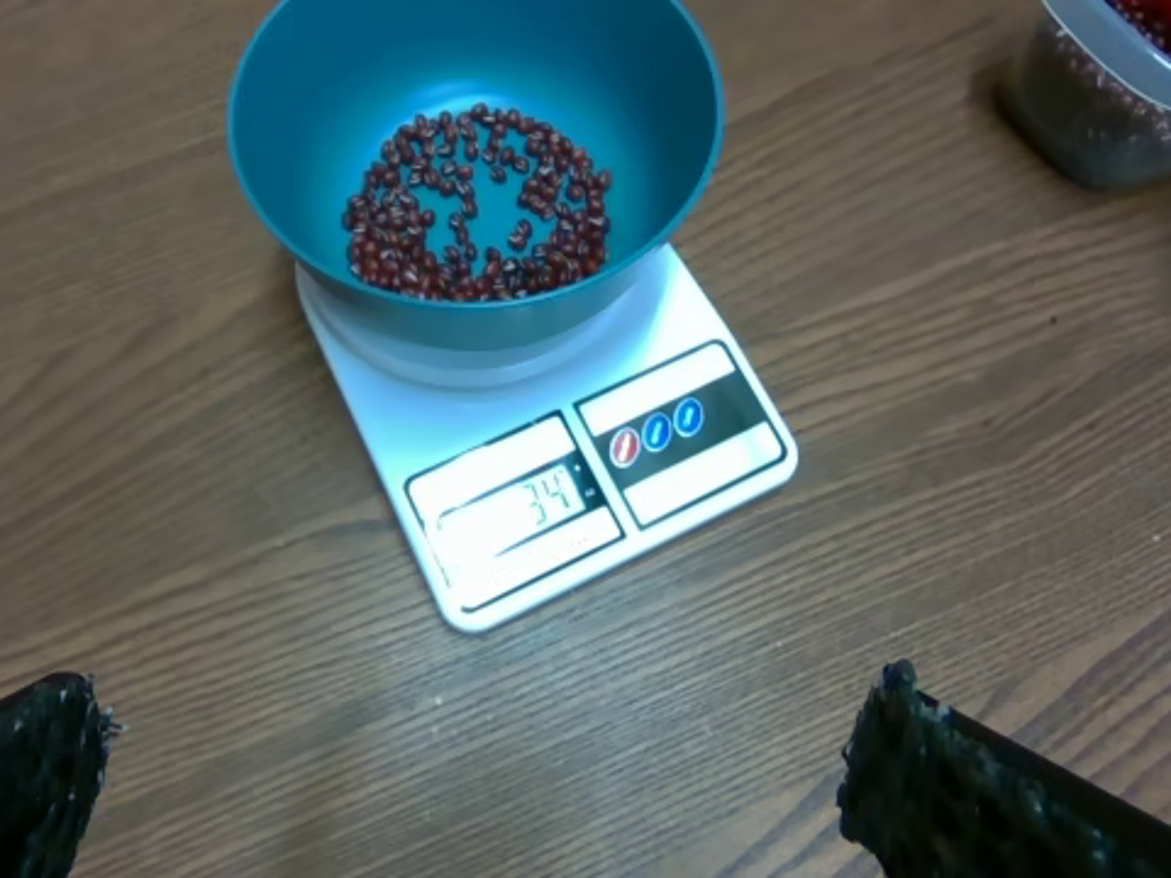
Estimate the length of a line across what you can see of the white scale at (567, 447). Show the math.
Physical size ≈ 14.9 cm
Edge pixels: (375, 457), (710, 304)
Size in pixels = √((710 - 375)² + (457 - 304)²) = 368 px
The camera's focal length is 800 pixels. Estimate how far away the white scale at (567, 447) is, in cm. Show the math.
Distance from the camera = focal length · physical size / size in pixels = 800 · 14.9 / 368 = 32.4 cm
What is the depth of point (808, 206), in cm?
37.1
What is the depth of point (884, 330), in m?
0.345
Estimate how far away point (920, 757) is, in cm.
8.5
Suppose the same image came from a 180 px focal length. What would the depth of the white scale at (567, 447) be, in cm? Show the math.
Distance from the camera = focal length · physical size / size in pixels = 180 · 14.9 / 368 = 7.3 cm
